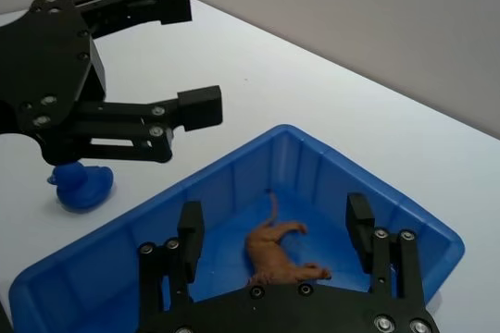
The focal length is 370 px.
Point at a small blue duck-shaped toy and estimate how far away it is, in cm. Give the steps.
Pixel: (81, 186)
Edge pixels: (76, 212), (83, 165)
Apparent size = sqrt((83 - 76)^2 + (212 - 165)^2) = 48 px
Actual size: about 4.6 cm
Distance from the camera = focal length * actual size / apparent size = 370 * 4.6 / 48 = 35.5 cm
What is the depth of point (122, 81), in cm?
52.8
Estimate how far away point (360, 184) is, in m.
0.293
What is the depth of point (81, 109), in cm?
14.6
